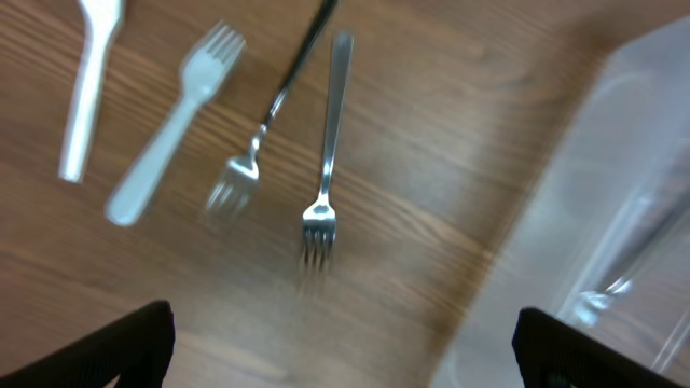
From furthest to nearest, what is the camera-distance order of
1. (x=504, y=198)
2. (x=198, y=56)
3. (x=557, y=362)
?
(x=504, y=198) > (x=198, y=56) > (x=557, y=362)

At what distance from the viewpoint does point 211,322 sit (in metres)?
0.266

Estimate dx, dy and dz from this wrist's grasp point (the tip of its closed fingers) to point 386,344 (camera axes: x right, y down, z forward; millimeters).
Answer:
(32, 83, 177)

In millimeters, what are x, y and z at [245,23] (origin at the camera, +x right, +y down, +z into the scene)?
(-70, -119, 240)

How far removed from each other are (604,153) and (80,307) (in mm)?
410

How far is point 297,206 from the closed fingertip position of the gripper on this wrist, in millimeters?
167

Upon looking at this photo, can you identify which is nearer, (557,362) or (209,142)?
(557,362)

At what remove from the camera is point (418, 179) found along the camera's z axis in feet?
0.843

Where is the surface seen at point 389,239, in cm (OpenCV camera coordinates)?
(3.2, 3.3, 26.2)

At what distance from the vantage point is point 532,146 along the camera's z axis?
25.6 centimetres

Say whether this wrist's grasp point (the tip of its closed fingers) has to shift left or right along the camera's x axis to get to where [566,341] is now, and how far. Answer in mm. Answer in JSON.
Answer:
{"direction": "right", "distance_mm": 48}

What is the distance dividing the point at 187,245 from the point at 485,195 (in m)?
0.224

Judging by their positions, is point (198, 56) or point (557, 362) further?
point (198, 56)

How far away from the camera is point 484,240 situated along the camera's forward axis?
0.867 feet

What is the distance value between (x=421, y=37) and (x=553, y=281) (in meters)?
0.210

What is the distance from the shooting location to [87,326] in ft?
0.864

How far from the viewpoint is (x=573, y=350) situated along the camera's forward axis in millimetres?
72

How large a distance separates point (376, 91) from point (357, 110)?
19mm

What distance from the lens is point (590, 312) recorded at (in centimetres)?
27.4

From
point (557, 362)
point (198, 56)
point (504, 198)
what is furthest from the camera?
point (504, 198)

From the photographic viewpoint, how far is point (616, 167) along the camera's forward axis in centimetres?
26.0

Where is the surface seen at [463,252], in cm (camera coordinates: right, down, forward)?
(8.8, 4.4, 26.5)

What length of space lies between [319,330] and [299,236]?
7.6 centimetres

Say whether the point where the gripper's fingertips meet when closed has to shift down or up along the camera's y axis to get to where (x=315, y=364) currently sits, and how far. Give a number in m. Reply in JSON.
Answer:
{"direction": "down", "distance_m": 0.099}

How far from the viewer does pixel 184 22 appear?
0.239m

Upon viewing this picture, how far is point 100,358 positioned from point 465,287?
0.813 feet
